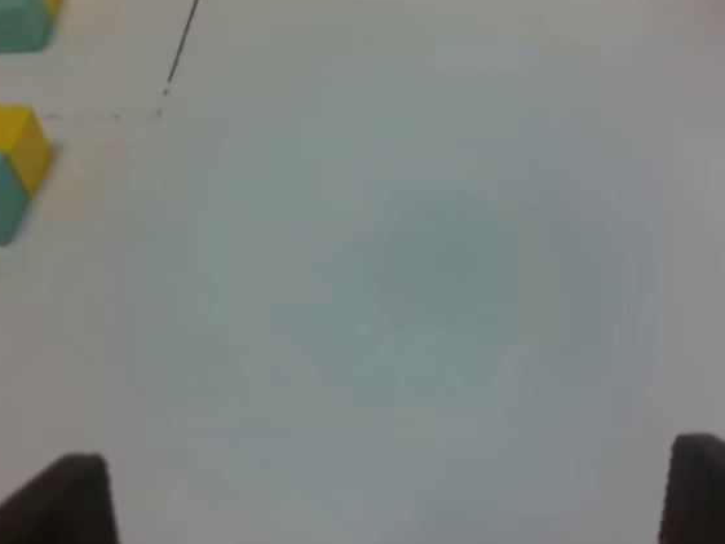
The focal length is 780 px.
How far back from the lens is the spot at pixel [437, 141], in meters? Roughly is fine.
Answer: 0.50 m
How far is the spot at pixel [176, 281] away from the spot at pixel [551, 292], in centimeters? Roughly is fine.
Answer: 20 cm
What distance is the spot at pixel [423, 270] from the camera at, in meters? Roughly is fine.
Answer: 0.43 m
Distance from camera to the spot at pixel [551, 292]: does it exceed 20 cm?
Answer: yep
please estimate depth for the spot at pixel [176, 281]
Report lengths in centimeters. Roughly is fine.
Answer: 42 cm
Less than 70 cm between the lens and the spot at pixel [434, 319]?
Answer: yep
